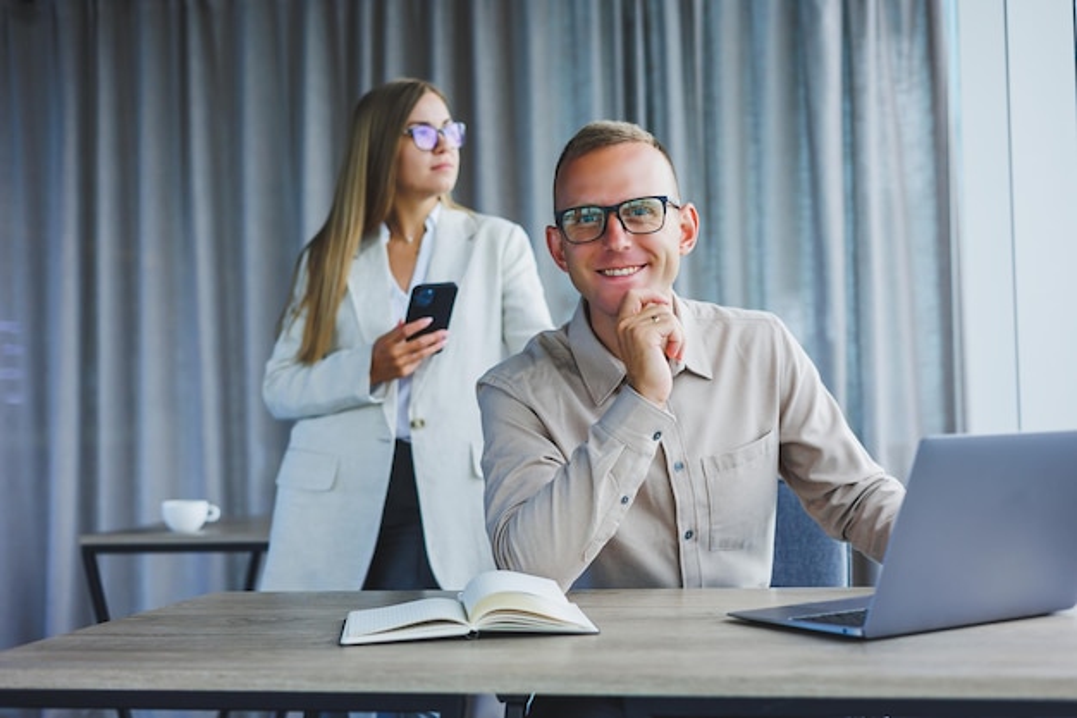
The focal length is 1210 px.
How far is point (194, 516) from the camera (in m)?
3.16
